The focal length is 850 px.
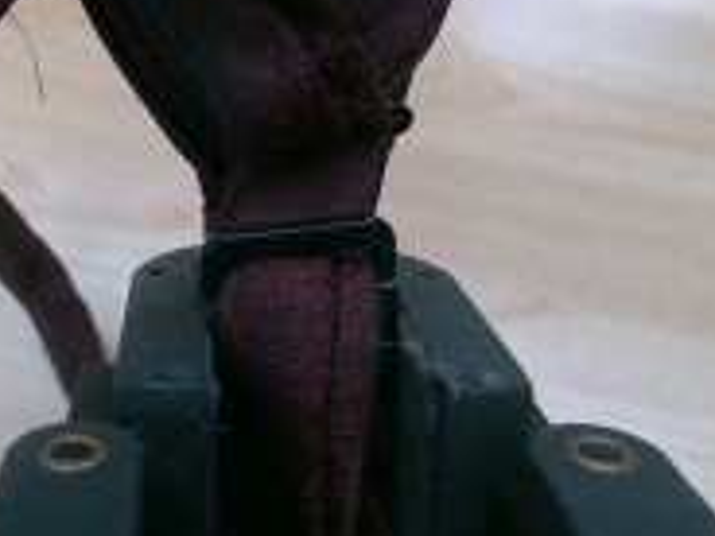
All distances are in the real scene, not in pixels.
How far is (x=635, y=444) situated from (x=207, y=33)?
56mm

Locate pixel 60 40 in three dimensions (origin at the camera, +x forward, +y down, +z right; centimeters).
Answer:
(24.2, -6.8, -8.9)

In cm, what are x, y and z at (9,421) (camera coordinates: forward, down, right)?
(20.1, 3.9, -8.7)

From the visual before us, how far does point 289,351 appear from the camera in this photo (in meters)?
0.086

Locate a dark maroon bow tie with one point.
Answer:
[281, 29]

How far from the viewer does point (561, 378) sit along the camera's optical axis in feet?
0.708

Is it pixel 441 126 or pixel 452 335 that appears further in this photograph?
pixel 441 126

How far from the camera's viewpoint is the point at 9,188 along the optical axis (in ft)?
0.732

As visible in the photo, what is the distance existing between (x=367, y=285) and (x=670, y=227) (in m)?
0.162

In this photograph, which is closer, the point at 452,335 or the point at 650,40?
the point at 452,335

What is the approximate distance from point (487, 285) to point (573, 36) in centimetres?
8.2

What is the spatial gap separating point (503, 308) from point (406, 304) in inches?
5.09

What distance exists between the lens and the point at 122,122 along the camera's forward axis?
0.763 feet

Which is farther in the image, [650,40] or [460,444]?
[650,40]

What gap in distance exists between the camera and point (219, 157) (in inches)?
3.60

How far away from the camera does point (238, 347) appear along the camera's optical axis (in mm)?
87

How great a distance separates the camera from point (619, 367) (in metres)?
0.218

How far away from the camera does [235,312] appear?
8.7cm
